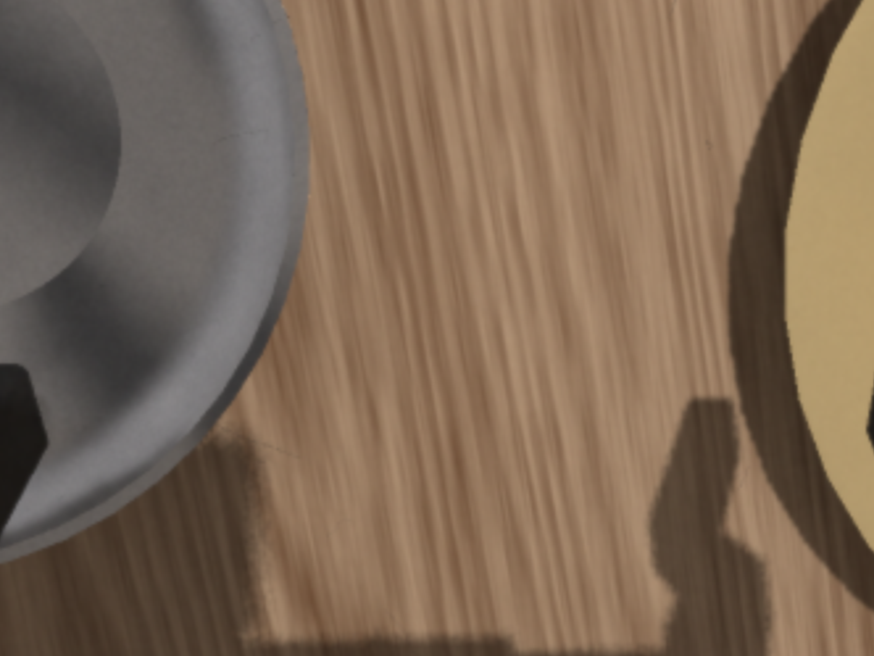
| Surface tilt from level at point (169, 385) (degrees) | 48 deg |
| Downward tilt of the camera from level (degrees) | 76 deg |
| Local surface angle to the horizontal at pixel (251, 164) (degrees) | 41 deg |
